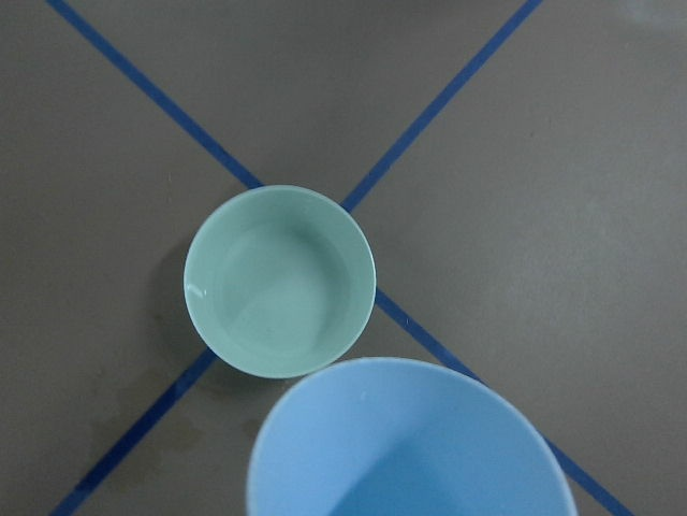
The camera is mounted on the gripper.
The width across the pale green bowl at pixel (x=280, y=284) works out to 12.2 centimeters.
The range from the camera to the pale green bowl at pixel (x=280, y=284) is 35.6 centimeters.
